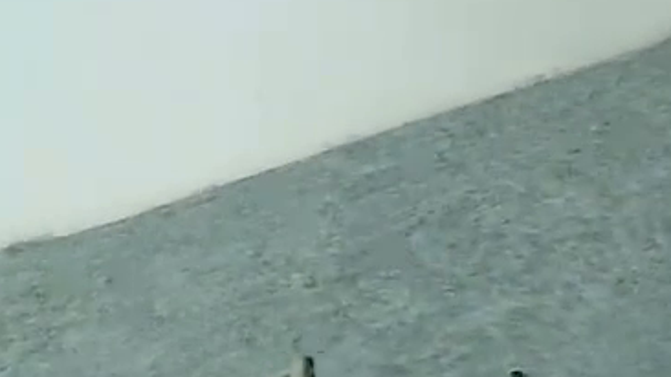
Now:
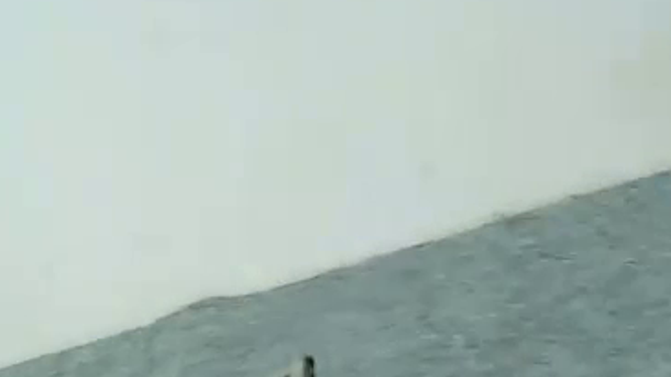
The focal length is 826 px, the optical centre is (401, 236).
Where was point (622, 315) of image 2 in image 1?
[462, 248]
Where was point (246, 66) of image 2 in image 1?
out of view
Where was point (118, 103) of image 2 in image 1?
out of view
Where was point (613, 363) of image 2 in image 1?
[452, 299]
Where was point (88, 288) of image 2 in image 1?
out of view
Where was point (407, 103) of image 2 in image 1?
[233, 23]
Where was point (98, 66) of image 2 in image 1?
out of view
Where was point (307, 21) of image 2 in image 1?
out of view
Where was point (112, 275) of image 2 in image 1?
out of view
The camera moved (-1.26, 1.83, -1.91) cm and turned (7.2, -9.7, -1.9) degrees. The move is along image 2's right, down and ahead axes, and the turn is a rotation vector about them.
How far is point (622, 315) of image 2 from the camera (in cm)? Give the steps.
Same point in image 1: (462, 248)
Lens distortion: small
Without the rotation = (462, 248) rotated by (-7.2, 9.7, 1.9) degrees = (605, 359)
Parallax in y = 359 − 315 = 44 px
Pixels from centre = 359 − 236 = 123 px
Depth = (focal length × move down − pixels from centre × move ahead) / parallax = (826 × 1.83 − 123 × (-1.91)) / 44 = (1511.58 − (-234.93)) / 44 = 1746.51 / 44 = 39.7 cm
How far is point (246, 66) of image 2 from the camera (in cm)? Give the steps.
Same point in image 1: out of view, so can't triangulate
Depth ≈ 43.2 cm
